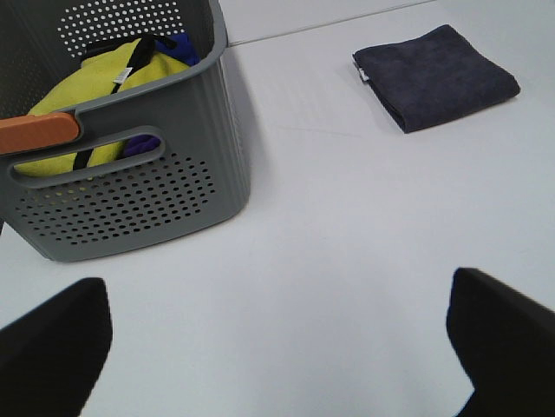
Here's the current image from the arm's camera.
How far forward until the jaws are level with the yellow cloth at [89, 82]?
A: 15.0 inches
B: 7.0 inches
=> A: 15.0 inches
Left or right: where is the yellow cloth at [89, 82] relative to the jaws?
A: right
B: left
=> B: left
